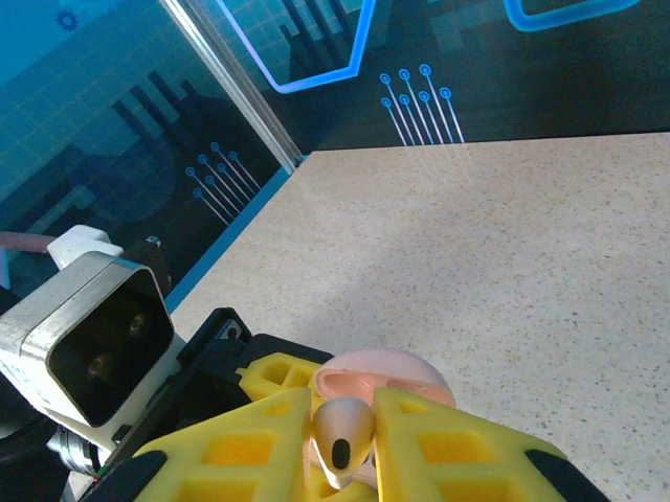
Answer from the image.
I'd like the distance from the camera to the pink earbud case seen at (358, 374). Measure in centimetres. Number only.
13.4
